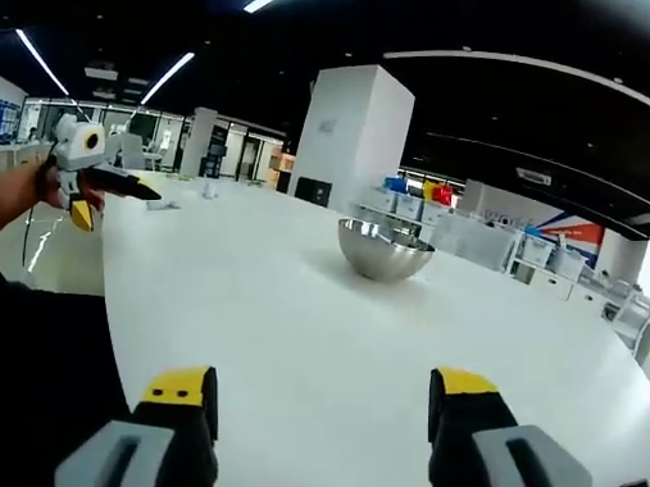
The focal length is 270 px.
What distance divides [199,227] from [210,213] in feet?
0.59

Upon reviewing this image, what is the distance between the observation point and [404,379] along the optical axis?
0.24 metres

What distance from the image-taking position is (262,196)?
55.90 inches

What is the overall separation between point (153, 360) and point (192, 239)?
0.36 meters

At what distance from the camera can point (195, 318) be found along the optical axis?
0.836ft

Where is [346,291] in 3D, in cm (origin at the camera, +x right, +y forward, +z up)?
(3.6, 43.8, -7.9)

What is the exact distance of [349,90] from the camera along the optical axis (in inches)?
122.23

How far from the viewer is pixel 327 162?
10.996ft

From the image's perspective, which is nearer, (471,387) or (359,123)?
(471,387)

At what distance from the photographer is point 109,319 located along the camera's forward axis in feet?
0.64

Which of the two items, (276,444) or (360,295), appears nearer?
(276,444)

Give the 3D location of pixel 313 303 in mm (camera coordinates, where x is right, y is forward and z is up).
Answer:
(-16, 370, -83)

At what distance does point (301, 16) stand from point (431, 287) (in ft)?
10.72

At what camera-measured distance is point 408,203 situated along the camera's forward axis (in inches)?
107.78

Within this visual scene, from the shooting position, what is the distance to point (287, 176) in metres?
4.06

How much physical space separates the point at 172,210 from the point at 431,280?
0.71 metres

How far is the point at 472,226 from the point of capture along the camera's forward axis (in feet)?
4.54

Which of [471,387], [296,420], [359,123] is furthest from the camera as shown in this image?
[359,123]

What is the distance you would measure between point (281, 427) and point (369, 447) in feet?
0.21

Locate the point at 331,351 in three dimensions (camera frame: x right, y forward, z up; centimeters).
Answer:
(0.7, 26.7, -11.3)

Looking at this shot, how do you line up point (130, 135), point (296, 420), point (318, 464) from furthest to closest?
point (130, 135) → point (296, 420) → point (318, 464)

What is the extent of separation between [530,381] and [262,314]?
0.36m

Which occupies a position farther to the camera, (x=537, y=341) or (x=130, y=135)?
(x=130, y=135)
